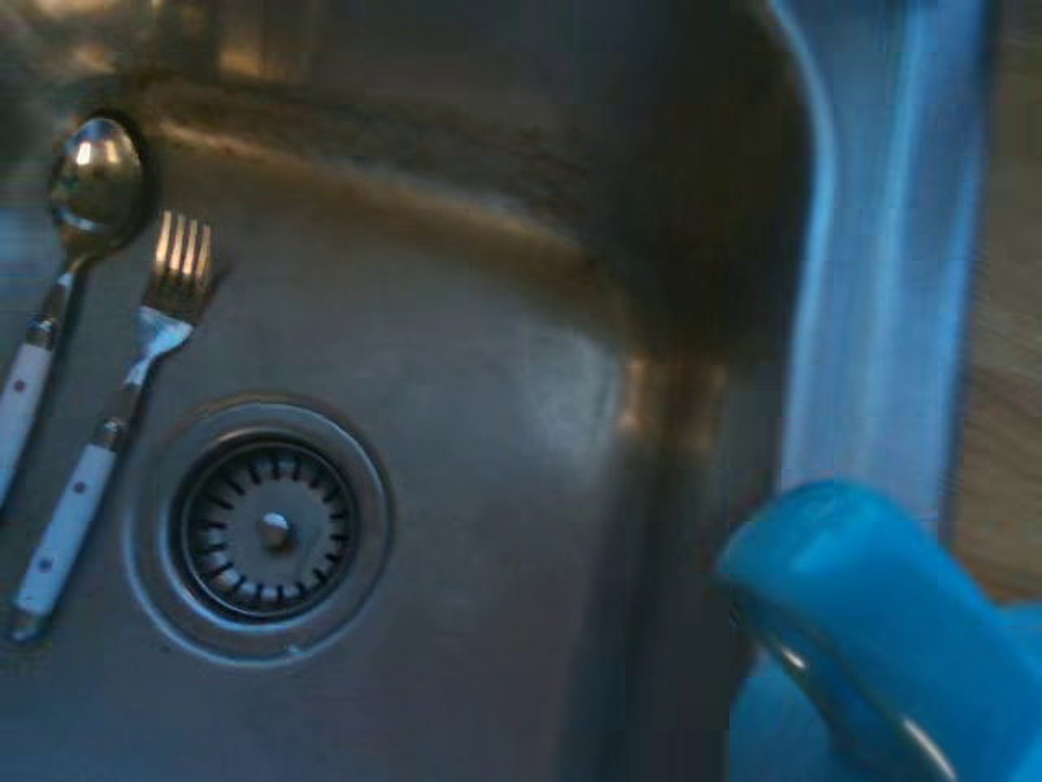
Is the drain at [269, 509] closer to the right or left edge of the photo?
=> Left.
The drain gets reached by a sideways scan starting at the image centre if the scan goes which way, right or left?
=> Left.
